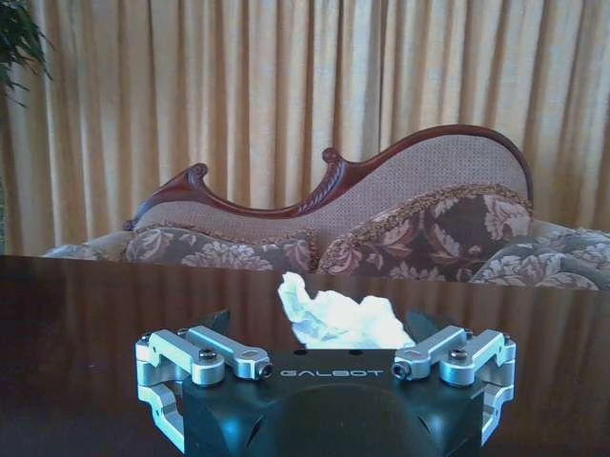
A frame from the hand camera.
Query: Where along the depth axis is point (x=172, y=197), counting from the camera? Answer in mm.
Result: That's 1577 millimeters.
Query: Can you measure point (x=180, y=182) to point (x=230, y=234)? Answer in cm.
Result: It's about 33.9 centimeters.
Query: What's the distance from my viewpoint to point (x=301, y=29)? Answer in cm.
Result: Approximately 191.0 centimeters.
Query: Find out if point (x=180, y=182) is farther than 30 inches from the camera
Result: Yes.
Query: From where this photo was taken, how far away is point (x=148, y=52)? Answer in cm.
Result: 200.6 centimeters, roughly.
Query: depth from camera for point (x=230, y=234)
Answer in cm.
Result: The camera is 146.9 centimeters from point (x=230, y=234).
